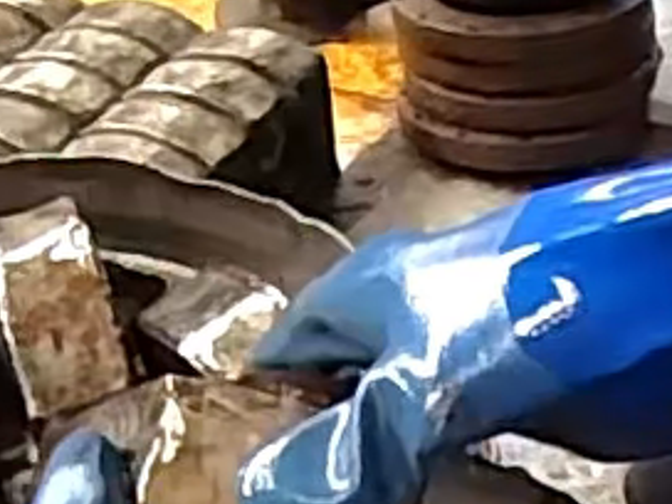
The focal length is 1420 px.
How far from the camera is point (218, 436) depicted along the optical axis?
423 millimetres

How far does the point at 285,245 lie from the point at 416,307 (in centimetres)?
39.2

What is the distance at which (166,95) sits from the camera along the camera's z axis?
132.2 cm

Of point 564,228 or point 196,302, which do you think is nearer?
point 564,228

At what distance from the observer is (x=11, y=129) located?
4.279 ft

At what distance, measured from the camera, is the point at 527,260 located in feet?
1.300

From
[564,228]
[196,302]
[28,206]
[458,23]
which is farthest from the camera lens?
[458,23]

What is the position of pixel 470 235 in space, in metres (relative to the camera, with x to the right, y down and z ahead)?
(0.038, -0.005, 0.418)

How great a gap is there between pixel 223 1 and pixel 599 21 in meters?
0.566

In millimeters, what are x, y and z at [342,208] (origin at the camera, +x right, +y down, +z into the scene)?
(5, -43, 1401)

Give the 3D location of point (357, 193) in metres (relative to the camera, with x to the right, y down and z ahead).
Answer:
(0.020, -0.057, 1.407)

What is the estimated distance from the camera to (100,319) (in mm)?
724

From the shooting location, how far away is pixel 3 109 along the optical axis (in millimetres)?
1328

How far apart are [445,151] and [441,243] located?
0.981 meters

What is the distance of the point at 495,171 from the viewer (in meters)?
1.392

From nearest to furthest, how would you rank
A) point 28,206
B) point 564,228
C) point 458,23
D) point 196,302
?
point 564,228 < point 196,302 < point 28,206 < point 458,23

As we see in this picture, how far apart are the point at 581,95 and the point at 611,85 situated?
3.0cm

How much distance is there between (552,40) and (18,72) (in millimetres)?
515

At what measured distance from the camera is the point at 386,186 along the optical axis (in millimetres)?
1410

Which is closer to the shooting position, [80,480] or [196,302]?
[80,480]

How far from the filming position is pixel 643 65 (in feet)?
4.562

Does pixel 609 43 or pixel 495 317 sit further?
pixel 609 43

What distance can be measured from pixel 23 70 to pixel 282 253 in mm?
652
